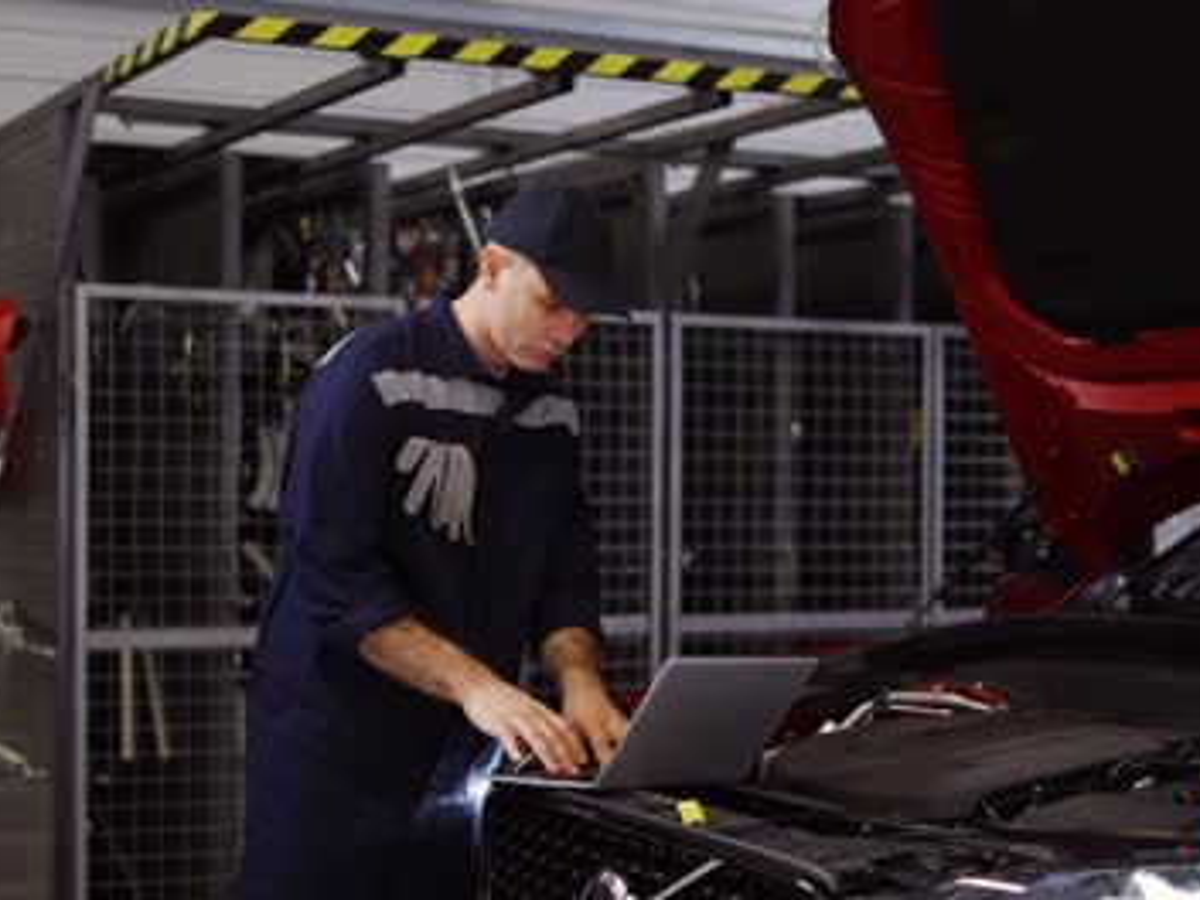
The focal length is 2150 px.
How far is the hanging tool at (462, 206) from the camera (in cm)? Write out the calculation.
Edge pixels: (449, 168), (479, 252)
Actual size parallel to the image plane ≈ 26.4 cm
Size in pixels = sqrt((479 - 449)^2 + (252 - 168)^2) = 89 px
Depth = focal length * actual size / size in pixels = 2150 * 26.4 / 89 = 637.8 cm
